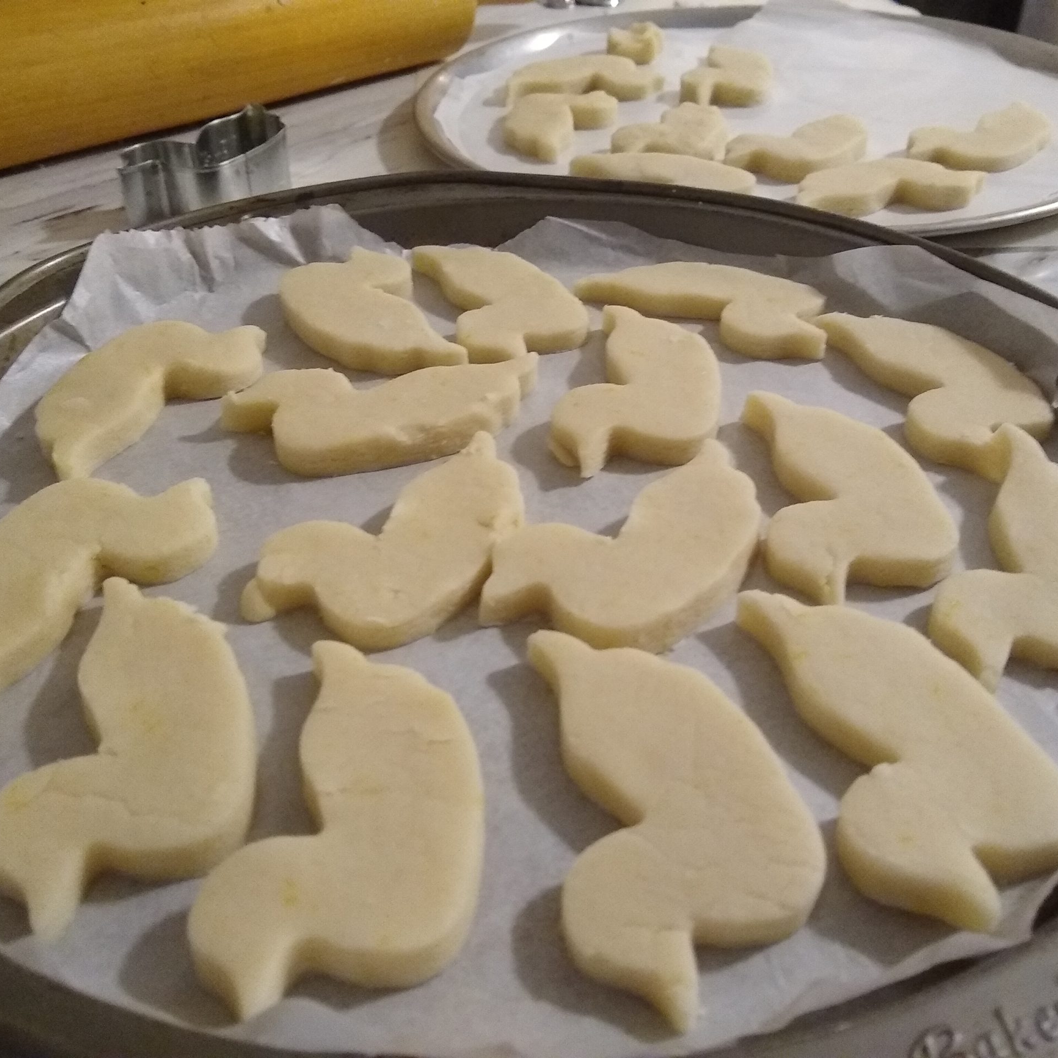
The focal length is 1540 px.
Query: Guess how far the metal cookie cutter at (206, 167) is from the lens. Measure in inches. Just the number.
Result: 22.8
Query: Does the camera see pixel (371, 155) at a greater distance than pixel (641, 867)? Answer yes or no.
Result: Yes
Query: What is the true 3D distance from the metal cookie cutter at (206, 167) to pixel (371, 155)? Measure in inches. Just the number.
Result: 4.3
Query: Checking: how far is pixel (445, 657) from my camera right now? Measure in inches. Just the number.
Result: 16.1
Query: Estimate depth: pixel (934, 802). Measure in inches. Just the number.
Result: 14.2
